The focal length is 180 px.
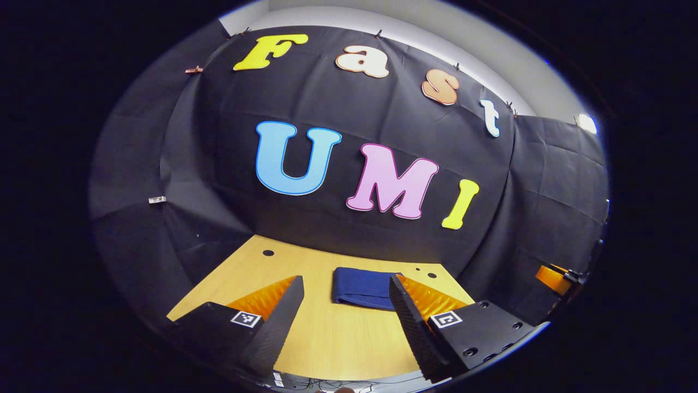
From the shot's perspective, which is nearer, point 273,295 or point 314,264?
point 273,295

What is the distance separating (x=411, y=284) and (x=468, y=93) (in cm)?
95.0

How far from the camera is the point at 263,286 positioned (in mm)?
512

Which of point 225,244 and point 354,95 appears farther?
point 225,244

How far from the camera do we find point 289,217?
717 millimetres

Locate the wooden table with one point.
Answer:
[338,339]

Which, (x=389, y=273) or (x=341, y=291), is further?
(x=389, y=273)

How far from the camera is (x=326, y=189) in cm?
66.3

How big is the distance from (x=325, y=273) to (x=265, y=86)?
0.898 meters

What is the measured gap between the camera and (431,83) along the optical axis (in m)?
0.525

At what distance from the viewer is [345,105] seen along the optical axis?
0.536 metres

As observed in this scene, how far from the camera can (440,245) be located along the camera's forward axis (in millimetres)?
806

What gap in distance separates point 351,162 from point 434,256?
2.395 ft

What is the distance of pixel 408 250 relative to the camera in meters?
0.813

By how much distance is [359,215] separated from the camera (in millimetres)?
715

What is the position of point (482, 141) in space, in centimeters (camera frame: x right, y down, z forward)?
(65.0, -32.3, 61.2)

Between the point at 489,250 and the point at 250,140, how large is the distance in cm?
136.1

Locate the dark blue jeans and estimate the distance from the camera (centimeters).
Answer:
(362, 288), 60.9 centimeters

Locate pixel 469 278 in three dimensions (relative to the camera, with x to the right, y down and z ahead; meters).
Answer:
(0.781, 0.577, 0.818)
